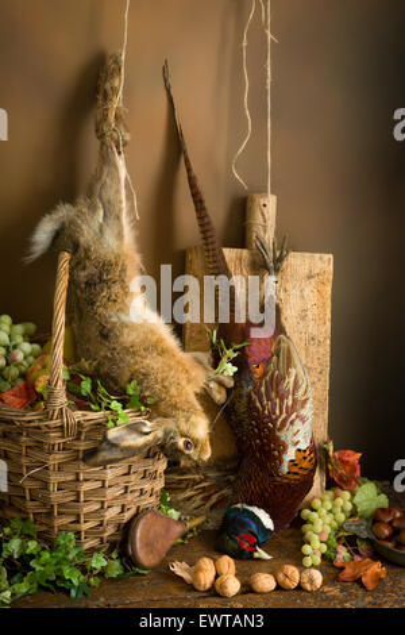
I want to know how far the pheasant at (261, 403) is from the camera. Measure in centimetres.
128
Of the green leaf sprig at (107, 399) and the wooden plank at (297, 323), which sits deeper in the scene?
wooden plank
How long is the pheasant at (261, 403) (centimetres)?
76
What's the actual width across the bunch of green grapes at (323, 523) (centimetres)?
7
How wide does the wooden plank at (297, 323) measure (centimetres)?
26
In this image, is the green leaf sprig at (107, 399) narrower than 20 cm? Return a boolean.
True
